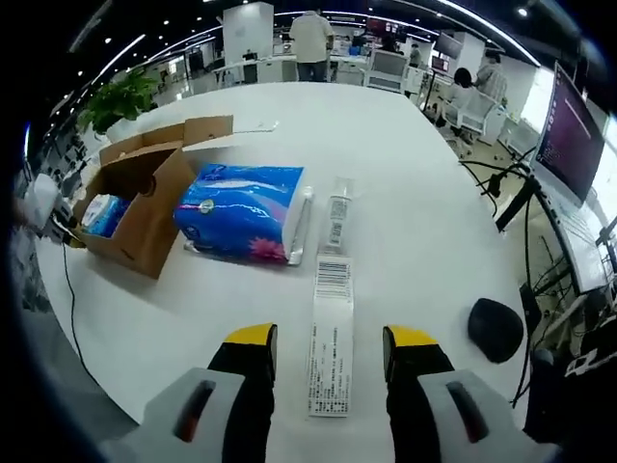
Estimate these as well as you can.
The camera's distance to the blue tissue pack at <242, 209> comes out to 17.5 centimeters.
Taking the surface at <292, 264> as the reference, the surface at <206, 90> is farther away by 308.3 centimeters.
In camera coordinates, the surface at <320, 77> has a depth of 206.4 centimeters.
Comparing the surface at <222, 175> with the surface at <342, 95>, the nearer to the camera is the surface at <222, 175>.
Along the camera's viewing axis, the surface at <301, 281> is 20.3 centimeters out.
